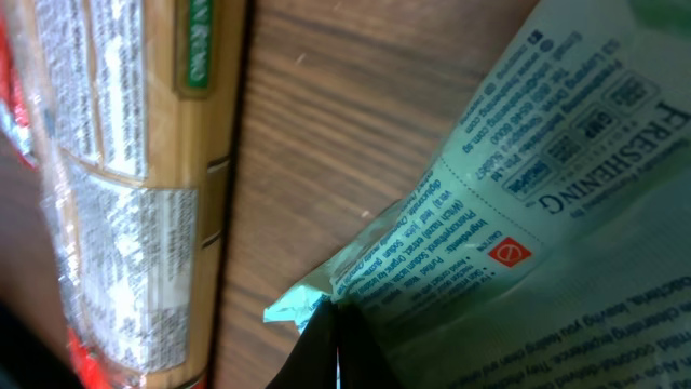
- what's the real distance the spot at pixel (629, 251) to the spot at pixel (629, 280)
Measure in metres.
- approx. 0.006 m
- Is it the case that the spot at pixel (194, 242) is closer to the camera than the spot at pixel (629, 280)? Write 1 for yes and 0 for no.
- 0
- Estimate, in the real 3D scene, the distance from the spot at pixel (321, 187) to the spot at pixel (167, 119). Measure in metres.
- approx. 0.044 m
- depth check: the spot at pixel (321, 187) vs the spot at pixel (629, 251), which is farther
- the spot at pixel (321, 187)
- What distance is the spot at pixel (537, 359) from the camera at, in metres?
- approx. 0.083 m
